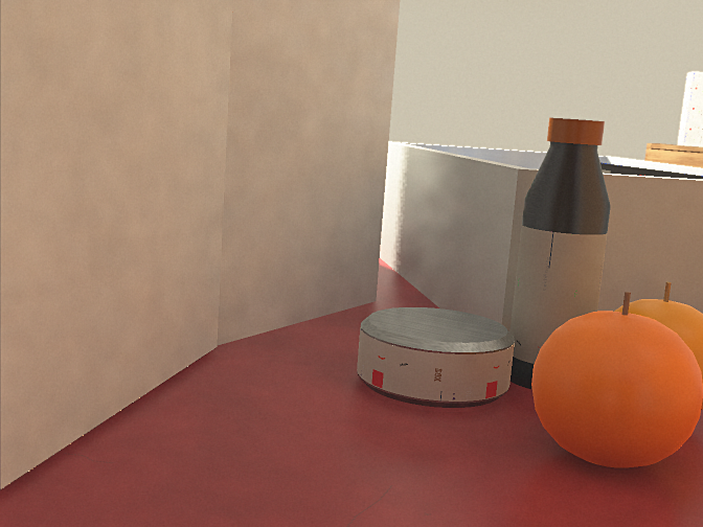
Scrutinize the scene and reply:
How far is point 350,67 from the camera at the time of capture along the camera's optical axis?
0.593 metres

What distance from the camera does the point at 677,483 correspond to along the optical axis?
0.363m

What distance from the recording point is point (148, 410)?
401 millimetres

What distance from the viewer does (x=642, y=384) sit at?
1.125ft

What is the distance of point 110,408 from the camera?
0.381 metres

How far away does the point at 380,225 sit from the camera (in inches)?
26.06

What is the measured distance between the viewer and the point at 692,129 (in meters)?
2.361

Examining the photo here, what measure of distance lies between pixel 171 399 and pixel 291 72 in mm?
230

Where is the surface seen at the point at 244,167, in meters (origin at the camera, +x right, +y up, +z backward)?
(-0.065, 0.058, -0.513)

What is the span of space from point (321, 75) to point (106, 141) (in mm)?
242

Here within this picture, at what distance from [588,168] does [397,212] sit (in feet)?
1.203

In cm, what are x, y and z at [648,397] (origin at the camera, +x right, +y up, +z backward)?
(12.0, -5.5, -34.3)

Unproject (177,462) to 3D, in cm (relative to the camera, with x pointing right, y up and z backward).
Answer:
(-7.2, -8.2, -34.6)

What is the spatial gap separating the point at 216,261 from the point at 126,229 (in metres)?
0.114

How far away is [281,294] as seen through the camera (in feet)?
1.858

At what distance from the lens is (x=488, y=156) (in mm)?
895

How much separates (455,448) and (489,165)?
24.3 centimetres
